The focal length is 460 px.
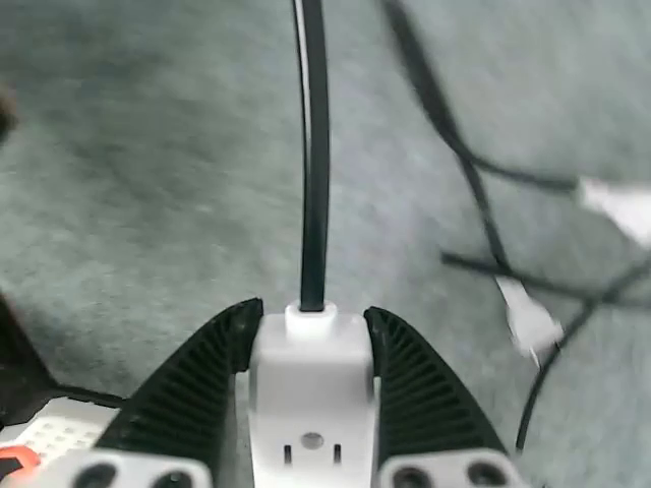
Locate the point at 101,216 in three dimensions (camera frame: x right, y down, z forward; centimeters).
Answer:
(-10.8, -1.3, 21.2)

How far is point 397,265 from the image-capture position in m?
0.226

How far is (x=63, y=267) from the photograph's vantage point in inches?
8.77

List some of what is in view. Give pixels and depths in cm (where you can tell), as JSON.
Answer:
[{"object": "outlet socket", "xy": [312, 381]}, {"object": "table", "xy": [123, 153], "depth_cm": 20.1}]

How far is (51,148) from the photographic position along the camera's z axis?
19.9cm

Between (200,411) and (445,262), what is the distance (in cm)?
16.1

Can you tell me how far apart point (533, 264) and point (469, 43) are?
0.360 ft

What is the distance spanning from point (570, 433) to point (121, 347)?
262mm

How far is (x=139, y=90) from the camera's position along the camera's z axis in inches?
7.48

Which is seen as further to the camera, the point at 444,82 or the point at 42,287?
the point at 42,287

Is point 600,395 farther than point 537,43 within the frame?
Yes

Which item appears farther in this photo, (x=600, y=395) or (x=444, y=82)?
(x=600, y=395)

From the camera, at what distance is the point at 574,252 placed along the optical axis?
0.225m

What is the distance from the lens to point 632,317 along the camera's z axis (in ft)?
0.794

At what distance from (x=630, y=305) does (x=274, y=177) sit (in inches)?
7.62

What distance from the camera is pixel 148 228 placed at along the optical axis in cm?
21.5

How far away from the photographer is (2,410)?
257 millimetres

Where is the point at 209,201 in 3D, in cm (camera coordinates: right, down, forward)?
(-5.8, -2.0, 21.0)
